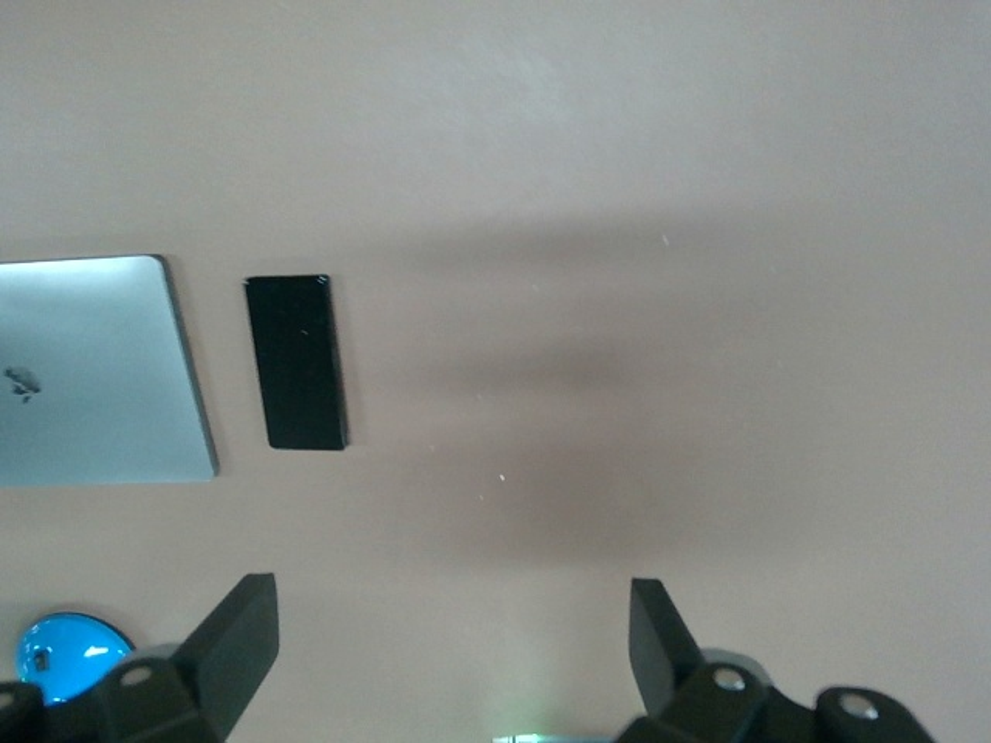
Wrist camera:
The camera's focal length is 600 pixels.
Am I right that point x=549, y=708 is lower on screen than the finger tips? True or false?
true
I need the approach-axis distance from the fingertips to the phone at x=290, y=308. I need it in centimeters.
about 35.2 cm
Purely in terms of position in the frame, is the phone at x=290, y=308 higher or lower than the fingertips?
higher
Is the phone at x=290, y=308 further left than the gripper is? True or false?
true
